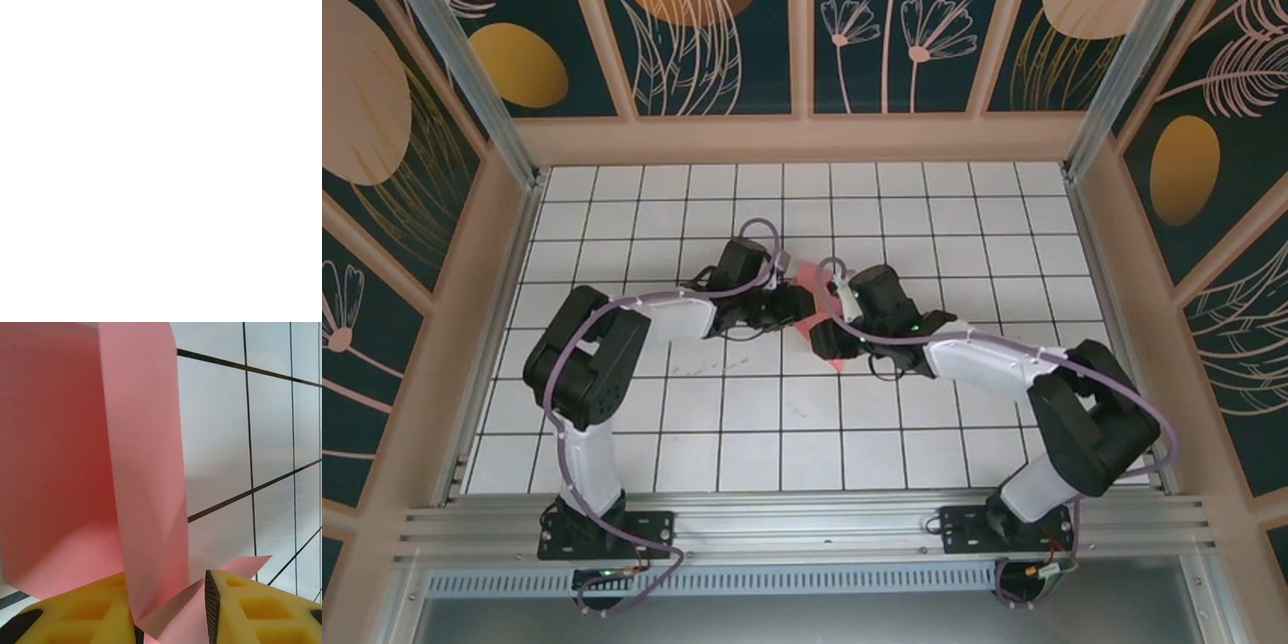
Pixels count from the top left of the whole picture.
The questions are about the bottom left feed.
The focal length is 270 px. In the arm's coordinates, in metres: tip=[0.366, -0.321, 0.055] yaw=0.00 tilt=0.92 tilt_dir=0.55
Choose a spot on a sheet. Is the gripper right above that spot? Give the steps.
Sheet: pixel (60, 456)
Spot straight below the gripper: (108, 556)
Offset right in the image ~ -0.021 m
Offset up in the image ~ 0.045 m
Image right, in the arm's axes = (cos(yaw), sin(yaw)) = (cos(0.00), sin(0.00)) = (1.000, 0.000)
Image up, in the arm's axes = (-sin(yaw), cos(yaw)) = (0.000, 1.000)
Move = offset right * image right + offset up * image up = -0.021 * (1.000, 0.000) + 0.045 * (0.000, 1.000) = (-0.021, 0.045) m
Target = tip + move = (0.366, -0.321) + (-0.021, 0.045) = (0.345, -0.276) m
Length of the move = sqrt((-0.021)**2 + 0.045**2) = 0.050 m
Lined up (within 0.02 m)? 0.050 >= 0.02, so no
